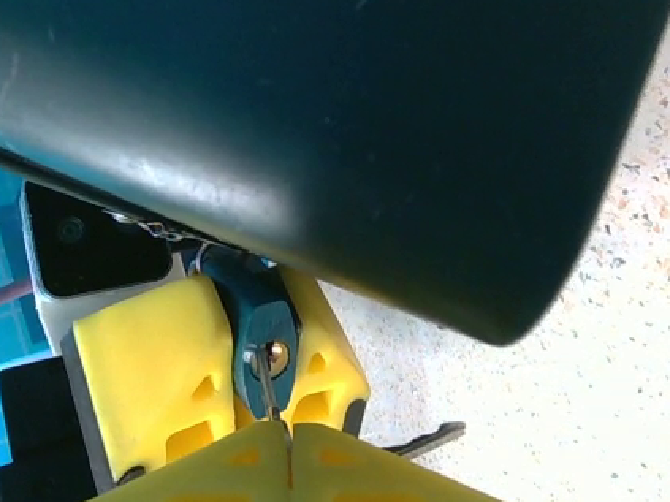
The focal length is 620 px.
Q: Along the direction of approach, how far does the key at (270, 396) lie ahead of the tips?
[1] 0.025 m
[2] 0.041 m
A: [1]
